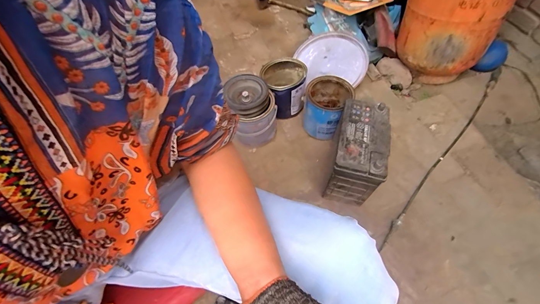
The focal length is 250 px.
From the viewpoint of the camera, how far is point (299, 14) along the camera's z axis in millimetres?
1320

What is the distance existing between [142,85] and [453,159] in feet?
3.084

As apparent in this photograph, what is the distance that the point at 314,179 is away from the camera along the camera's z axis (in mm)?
792

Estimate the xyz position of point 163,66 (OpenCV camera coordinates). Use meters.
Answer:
(-0.100, -0.082, 0.238)

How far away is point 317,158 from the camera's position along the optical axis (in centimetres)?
83.0

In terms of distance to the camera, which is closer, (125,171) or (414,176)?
(125,171)

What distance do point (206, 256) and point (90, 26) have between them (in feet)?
0.948

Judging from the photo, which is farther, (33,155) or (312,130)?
(312,130)

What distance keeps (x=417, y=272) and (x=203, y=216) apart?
1.954ft

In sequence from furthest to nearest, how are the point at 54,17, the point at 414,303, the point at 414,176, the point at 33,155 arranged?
1. the point at 414,176
2. the point at 414,303
3. the point at 33,155
4. the point at 54,17

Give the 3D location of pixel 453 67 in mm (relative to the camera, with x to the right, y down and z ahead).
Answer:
(667, -306, 873)

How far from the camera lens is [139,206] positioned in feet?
1.011

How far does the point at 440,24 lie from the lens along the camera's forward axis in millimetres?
822

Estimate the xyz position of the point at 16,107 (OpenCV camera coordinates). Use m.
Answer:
(-0.162, -0.029, 0.163)

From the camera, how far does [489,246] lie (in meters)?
0.648

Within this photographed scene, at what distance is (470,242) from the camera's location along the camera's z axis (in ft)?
2.161

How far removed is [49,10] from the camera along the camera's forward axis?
16.3cm

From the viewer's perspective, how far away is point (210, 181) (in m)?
0.327

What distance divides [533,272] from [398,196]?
35.3cm

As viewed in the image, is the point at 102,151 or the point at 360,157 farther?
the point at 360,157

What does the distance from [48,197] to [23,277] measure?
9.2 cm

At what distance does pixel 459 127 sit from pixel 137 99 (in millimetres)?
1036

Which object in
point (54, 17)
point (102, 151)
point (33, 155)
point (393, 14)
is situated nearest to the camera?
point (54, 17)
